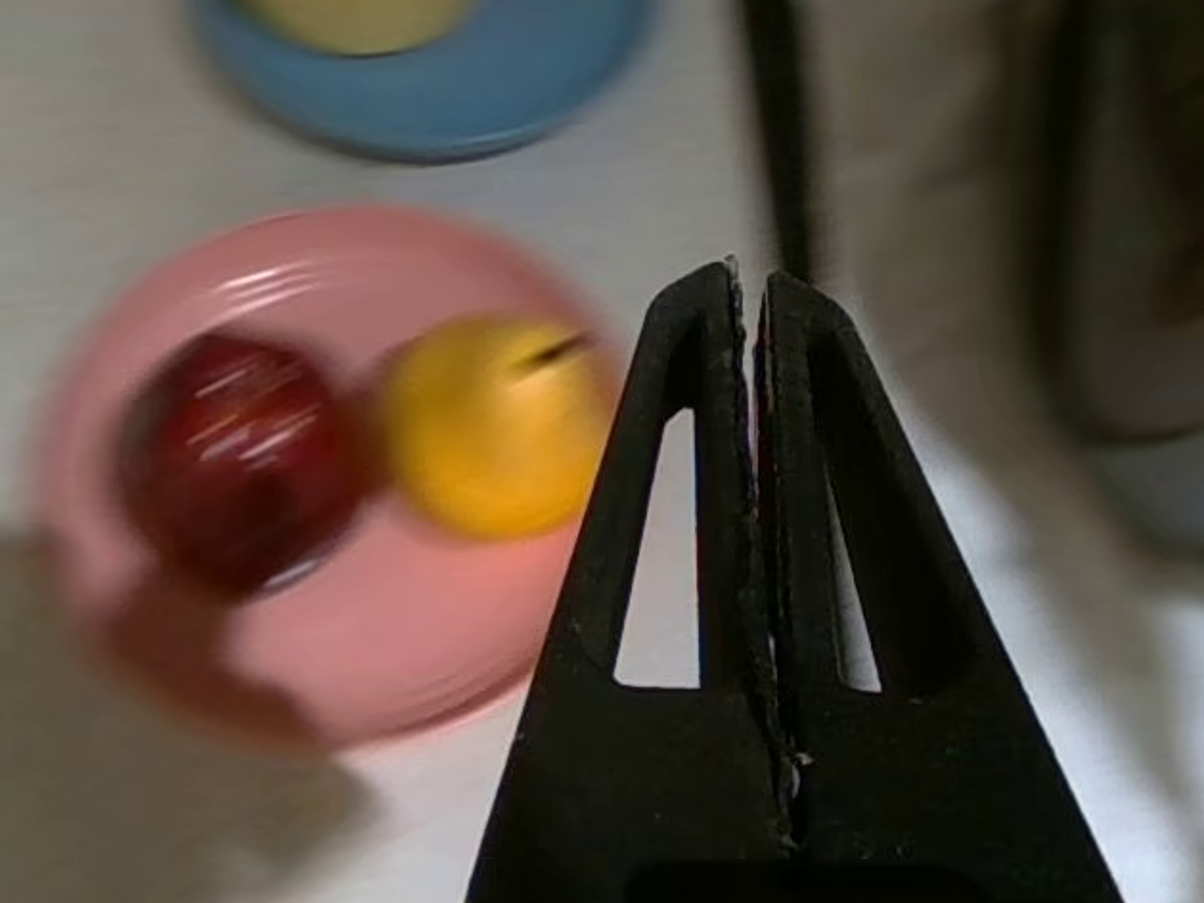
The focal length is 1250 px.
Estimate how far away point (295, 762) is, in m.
0.364
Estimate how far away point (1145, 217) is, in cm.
34.8
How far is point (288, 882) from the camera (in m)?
0.348
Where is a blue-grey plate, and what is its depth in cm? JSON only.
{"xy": [450, 102], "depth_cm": 49.9}
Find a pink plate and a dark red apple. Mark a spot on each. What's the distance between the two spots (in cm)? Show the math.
Pink plate: at (356, 657), depth ≈ 37.6 cm
Dark red apple: at (247, 456), depth ≈ 32.5 cm
Offset across the image ≈ 6.7 cm
Depth offset = 37.6 − 32.5 = 5.1 cm
Total distance = √(offset across the image² + depth offset²) = √(6.7² + 5.1²) = 8.4 cm
